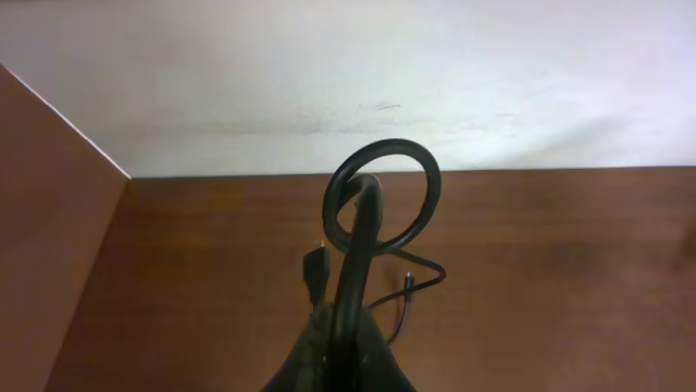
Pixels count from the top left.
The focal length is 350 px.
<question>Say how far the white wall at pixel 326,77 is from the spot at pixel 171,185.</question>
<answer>Straight-line distance, the white wall at pixel 326,77 to the spot at pixel 171,185: 41.3 cm.</answer>
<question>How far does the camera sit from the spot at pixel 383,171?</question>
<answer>The spot at pixel 383,171 is at a depth of 69.4 cm.</answer>
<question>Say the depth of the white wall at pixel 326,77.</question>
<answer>Seen from the camera, the white wall at pixel 326,77 lies at a depth of 50.2 cm.</answer>
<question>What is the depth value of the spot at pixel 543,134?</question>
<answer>The distance from the camera to the spot at pixel 543,134 is 59.5 cm.</answer>
